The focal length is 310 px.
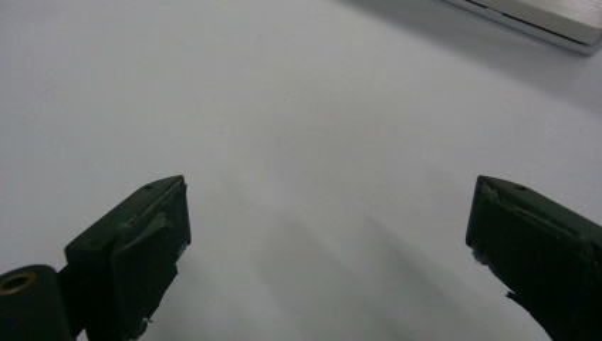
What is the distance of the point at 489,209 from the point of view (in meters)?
0.080

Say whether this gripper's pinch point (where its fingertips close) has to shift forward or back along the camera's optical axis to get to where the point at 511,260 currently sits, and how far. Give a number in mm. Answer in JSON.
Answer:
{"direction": "back", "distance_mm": 38}

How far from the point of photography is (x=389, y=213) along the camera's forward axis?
13.5 centimetres

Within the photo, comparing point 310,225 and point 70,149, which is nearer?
point 310,225

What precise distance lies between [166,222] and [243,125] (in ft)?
0.305

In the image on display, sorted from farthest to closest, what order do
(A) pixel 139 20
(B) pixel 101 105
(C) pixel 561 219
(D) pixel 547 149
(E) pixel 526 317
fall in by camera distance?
(A) pixel 139 20, (B) pixel 101 105, (D) pixel 547 149, (E) pixel 526 317, (C) pixel 561 219

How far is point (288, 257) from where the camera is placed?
12.7cm

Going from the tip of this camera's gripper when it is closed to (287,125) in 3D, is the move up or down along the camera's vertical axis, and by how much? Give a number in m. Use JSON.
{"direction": "up", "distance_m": 0.030}

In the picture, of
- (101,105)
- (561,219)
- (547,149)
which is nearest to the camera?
(561,219)

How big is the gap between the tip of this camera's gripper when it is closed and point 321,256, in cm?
3.2

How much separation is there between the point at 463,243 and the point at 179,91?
16.4cm

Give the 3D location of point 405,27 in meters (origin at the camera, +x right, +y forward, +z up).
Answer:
(0.068, 0.199, 0.092)

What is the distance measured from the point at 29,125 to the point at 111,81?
0.157ft

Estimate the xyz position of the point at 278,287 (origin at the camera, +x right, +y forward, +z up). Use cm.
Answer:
(-0.8, 12.1, -4.6)

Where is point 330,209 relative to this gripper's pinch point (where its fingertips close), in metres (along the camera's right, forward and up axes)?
(0.004, 0.025, -0.011)

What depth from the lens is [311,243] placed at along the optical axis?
5.10 inches

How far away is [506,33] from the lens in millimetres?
192

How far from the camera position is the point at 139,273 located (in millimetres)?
67

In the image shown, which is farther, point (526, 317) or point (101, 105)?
point (101, 105)

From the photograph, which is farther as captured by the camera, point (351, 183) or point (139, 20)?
point (139, 20)

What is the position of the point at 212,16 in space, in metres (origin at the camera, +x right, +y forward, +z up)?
(-0.061, 0.212, 0.106)

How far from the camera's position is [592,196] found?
0.136 metres

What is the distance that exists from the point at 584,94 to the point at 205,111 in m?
0.205

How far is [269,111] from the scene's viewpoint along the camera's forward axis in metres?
0.167

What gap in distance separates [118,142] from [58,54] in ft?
0.303

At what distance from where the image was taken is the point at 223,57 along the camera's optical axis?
190mm

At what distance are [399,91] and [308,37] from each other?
0.069 metres
